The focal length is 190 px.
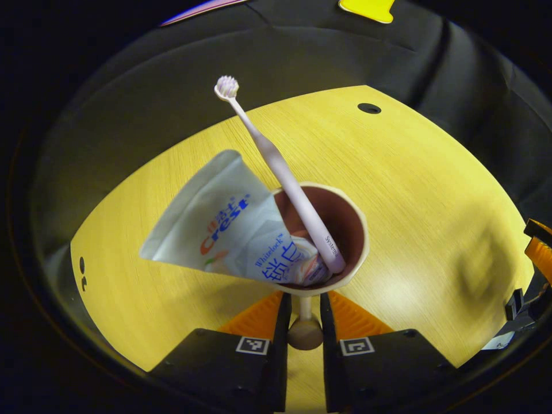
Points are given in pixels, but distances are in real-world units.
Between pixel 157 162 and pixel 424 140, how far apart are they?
55.0 centimetres

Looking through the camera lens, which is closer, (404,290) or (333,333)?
(333,333)

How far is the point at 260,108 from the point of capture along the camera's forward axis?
0.348m

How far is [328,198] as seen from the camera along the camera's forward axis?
4.83 inches

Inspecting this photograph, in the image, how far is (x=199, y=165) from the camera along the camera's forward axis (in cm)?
29.6

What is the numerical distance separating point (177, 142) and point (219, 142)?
0.365 ft

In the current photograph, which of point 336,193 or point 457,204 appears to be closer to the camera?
point 336,193

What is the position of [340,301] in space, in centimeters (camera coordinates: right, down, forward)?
(4.3, 7.7, 11.0)

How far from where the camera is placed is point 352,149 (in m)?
0.261

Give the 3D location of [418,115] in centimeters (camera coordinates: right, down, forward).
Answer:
(33.0, -26.2, 29.2)

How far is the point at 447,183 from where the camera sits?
8.03 inches

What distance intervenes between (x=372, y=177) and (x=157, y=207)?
349 millimetres

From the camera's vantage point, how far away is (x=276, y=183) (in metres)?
0.252

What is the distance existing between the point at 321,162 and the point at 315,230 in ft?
0.588

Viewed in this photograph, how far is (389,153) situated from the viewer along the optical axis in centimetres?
24.7

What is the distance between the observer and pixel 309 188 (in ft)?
0.398

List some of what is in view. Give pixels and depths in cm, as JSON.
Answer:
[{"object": "cup", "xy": [356, 230], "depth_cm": 11.2}, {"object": "toothbrush", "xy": [279, 169], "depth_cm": 10.9}]

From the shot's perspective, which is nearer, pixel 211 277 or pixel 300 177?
pixel 211 277
